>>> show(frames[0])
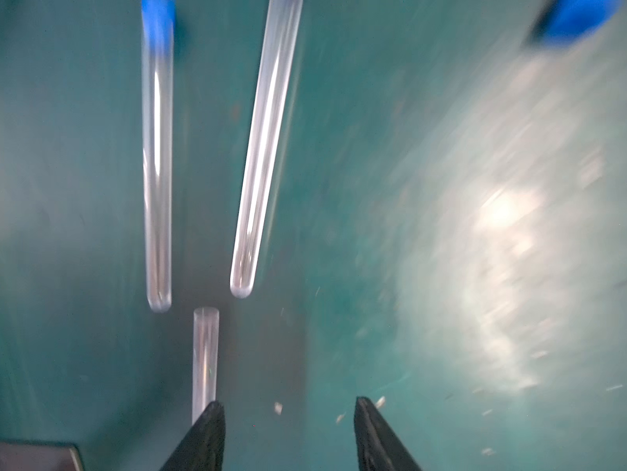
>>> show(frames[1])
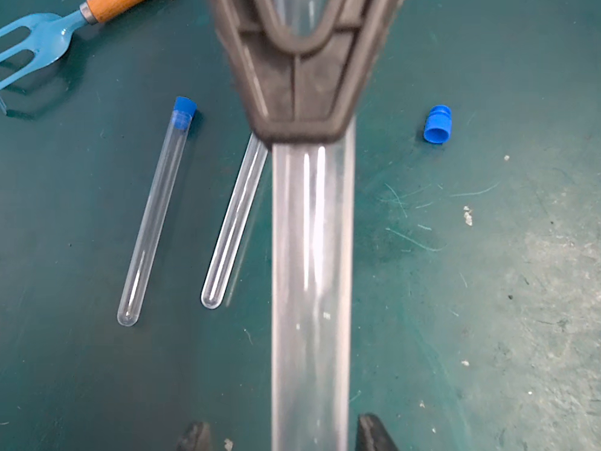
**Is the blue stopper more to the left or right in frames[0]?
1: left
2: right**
2

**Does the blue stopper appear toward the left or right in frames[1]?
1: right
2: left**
1

